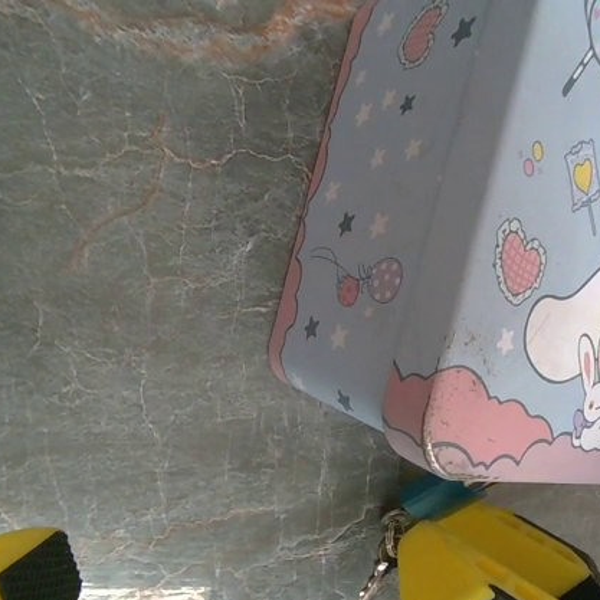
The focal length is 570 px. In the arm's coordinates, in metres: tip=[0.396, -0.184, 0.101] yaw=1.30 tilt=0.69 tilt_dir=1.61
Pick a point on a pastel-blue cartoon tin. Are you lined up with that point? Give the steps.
Pastel-blue cartoon tin: pixel (543, 245)
Spot straight below the gripper: (166, 410)
Error right in the picture ~ 0.064 m
Error up in the picture ~ 0.046 m
Picture right, in the arm's axes = (cos(yaw), sin(yaw)) = (cos(1.30), sin(1.30)) = (0.267, 0.964)
Picture up, in the arm's axes = (-sin(yaw), cos(yaw)) = (-0.964, 0.267)
Move = error right * picture right + error up * picture up = 0.064 * (0.267, 0.964) + 0.046 * (-0.964, 0.267) = (-0.027, 0.074) m
New position = tip + move = (0.396, -0.184) + (-0.027, 0.074) = (0.369, -0.110) m
Length of the move = sqrt((-0.027)**2 + 0.074**2) = 0.079 m
Lined up (within 0.02 m)? 0.079 >= 0.02, so no
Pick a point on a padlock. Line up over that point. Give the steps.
Padlock: pixel (438, 497)
Spot straight below the gripper: (166, 410)
Error right in the picture ~ 0.100 m
Error up in the picture ~ -0.058 m
Picture right, in the arm's axes = (cos(yaw), sin(yaw)) = (cos(1.30), sin(1.30)) = (0.267, 0.964)
Picture up, in the arm's axes = (-sin(yaw), cos(yaw)) = (-0.964, 0.267)
Move = error right * picture right + error up * picture up = 0.100 * (0.267, 0.964) + (-0.058) * (-0.964, 0.267) = (0.083, 0.081) m
New position = tip + move = (0.396, -0.184) + (0.083, 0.081) = (0.479, -0.103) m
Length of the move = sqrt(0.083**2 + 0.081**2) = 0.116 m
Lined up before moving (within 0.02 m)? 0.116 >= 0.02, so no
